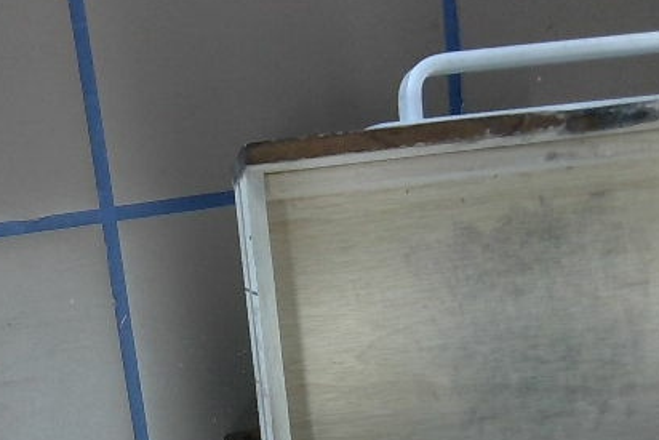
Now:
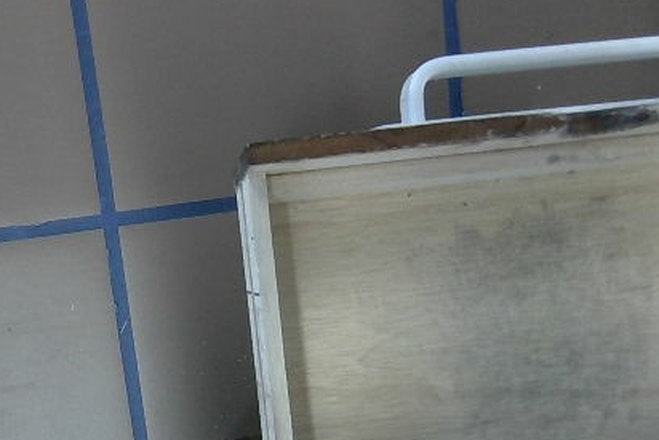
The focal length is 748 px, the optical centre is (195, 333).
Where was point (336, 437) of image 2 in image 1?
[334, 433]
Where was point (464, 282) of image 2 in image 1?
[462, 278]
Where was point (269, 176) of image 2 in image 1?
[267, 175]
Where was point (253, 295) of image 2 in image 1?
[251, 293]
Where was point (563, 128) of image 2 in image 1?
[562, 126]
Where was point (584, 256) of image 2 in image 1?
[582, 252]
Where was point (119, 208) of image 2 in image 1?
[117, 203]
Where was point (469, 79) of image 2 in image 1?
[468, 74]
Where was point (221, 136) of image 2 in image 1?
[219, 130]
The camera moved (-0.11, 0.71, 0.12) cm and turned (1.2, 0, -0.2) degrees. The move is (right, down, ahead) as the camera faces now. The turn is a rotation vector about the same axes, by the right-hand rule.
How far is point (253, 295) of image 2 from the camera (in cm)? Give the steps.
In image 1: (251, 293)
Lens distortion: small
Without the rotation = (251, 293) rotated by (-1.2, 0, 0.2) degrees = (251, 309)
Disparity in y = 309 - 295 = 14 px
Pixels from centre = 309 - 333 = -24 px
Depth = (focal length * move down - pixels from centre * move ahead) / disparity = (748 * 0.71 - (-24) * 0.12) / 14 = (531.08 - (-2.88)) / 14 = 533.96 / 14 = 38.1 cm
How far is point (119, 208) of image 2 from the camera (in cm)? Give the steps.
In image 1: (117, 203)
Lens distortion: small
Without the rotation = (117, 203) rotated by (-1.2, 0, 0.2) degrees = (118, 219)
Disparity in y = 219 - 208 = 11 px
Pixels from centre = 219 - 333 = -114 px
Depth = (focal length * move down - pixels from centre * move ahead) / disparity = (748 * 0.71 - (-114) * 0.12) / 11 = (531.08 - (-13.68)) / 11 = 544.76 / 11 = 49.5 cm
